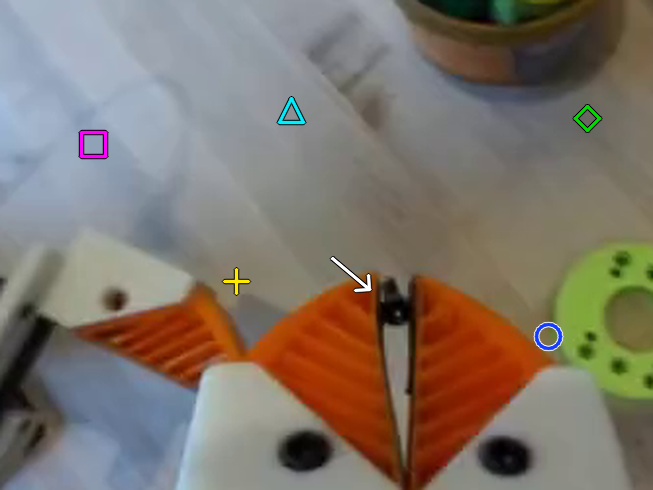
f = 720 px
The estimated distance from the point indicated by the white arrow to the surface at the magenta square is 37.6 cm.
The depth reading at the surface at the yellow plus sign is 46.7 cm.
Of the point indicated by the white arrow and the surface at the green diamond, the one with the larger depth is the surface at the green diamond.
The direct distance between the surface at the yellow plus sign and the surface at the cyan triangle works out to 11.9 cm.
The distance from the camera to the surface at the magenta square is 50.9 cm.
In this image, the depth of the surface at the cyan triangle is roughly 48.3 cm.
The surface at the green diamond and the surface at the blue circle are 14.0 cm apart.
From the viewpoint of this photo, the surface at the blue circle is 41.8 cm away.
